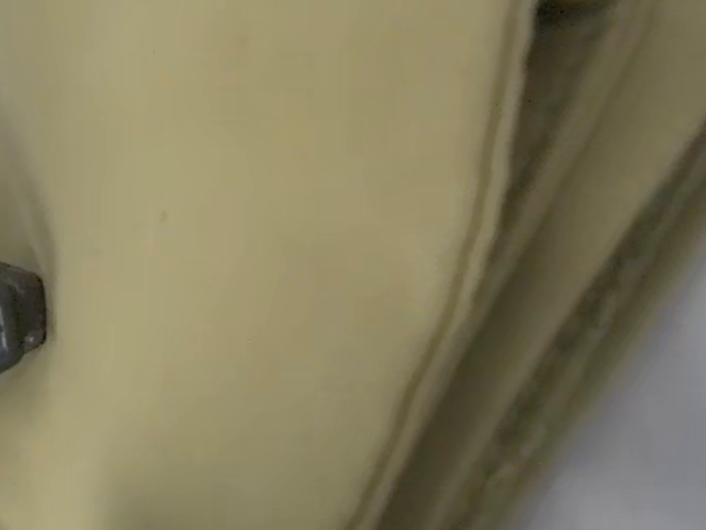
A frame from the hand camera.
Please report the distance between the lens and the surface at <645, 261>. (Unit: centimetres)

Somewhere near 8.6 cm.

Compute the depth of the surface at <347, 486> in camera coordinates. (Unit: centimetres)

Close to 9.1 cm.

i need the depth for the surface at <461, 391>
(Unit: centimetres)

It's 9.1 cm away.

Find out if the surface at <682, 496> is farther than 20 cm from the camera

no

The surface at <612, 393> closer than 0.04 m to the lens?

no

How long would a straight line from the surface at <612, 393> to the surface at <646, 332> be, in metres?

About 0.007 m, straight-line.

